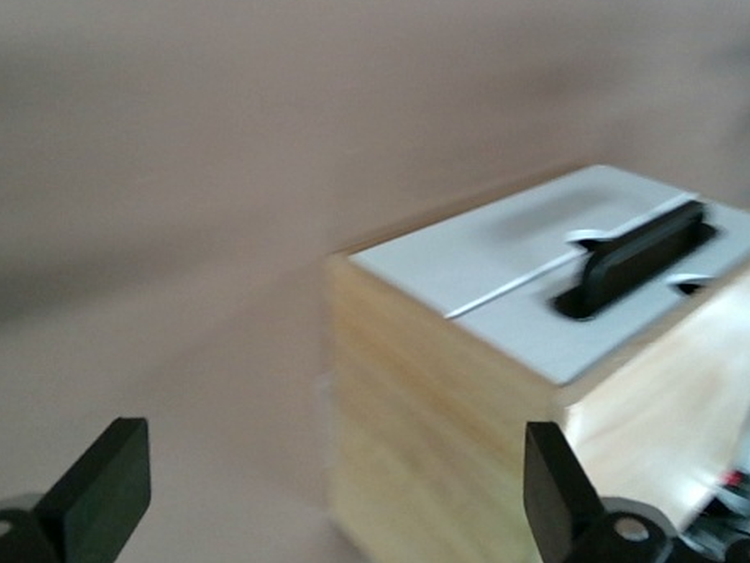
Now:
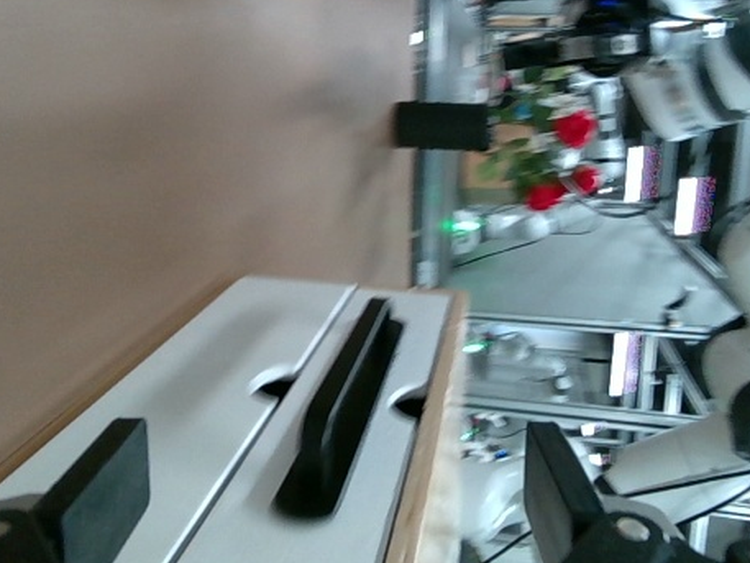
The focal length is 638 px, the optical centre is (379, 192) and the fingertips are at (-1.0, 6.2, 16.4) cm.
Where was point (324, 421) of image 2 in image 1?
[597, 260]
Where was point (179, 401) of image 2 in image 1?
[514, 229]
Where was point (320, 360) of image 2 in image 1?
[624, 230]
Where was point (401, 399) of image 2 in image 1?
[683, 282]
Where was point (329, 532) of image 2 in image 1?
[577, 328]
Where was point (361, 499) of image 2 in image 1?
[611, 321]
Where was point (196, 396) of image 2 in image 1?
[527, 229]
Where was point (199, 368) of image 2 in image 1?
[536, 214]
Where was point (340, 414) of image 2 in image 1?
[619, 266]
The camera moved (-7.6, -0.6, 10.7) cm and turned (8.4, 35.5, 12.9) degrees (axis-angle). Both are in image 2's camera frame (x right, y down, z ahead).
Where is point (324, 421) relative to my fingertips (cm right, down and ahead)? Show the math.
Same point in image 1: (597, 260)
Lens distortion: small
With the camera's turn undone = (597, 260) rotated by (-8.4, -35.5, -12.9) degrees = (213, 351)
Disparity in x = 213 − 324 = -111 px
Pixels from centre = 213 − 379 = -166 px
Depth = (focal length × move right − pixels from centre × move ahead) ÷ disparity = (638 × (-7.6) − (-166) × 10.7) ÷ (-111) = (-4848.8 − (-1776.2)) ÷ (-111) = -3072.6 ÷ (-111) = 27.7 cm
Right of the camera = (x − centre x) × depth ÷ focal length = (324 − 379) × 27.7 ÷ 638 = -2.4 cm
Down from the camera = (y − centre y) × depth ÷ focal length = (421 − 192) × 27.7 ÷ 638 = 9.9 cm
Offset = (right, down, depth) − fingertips = (-2.4, 9.9, 27.7) − (-1.0, 6.2, 16.4) = (-1.4, 3.7, 11.3) cm
If I closed now, would that point be between the fingertips? no
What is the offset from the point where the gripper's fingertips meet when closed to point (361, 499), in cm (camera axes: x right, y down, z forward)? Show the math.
Same point in image 1: (611, 321)
Lens distortion: small
With the camera's turn undone = (611, 321) rotated by (-8.4, -35.5, -12.9) degrees = (240, 407)
Disparity in x = 240 − 361 = -121 px
Pixels from centre = 240 − 379 = -139 px
Depth = (focal length × move right − pixels from centre × move ahead) ÷ disparity = (638 × (-7.6) − (-139) × 10.7) ÷ (-121) = (-4848.8 − (-1487.3)) ÷ (-121) = -3361.5 ÷ (-121) = 27.8 cm
Right of the camera = (x − centre x) × depth ÷ focal length = (361 − 379) × 27.8 ÷ 638 = -0.8 cm
Down from the camera = (y − centre y) × depth ÷ focal length = (499 − 192) × 27.8 ÷ 638 = 13.4 cm
Offset = (right, down, depth) − fingertips = (-0.8, 13.4, 27.8) − (-1.0, 6.2, 16.4) = (0.2, 7.2, 11.4) cm
If I closed now, would that point be between the fingertips? no
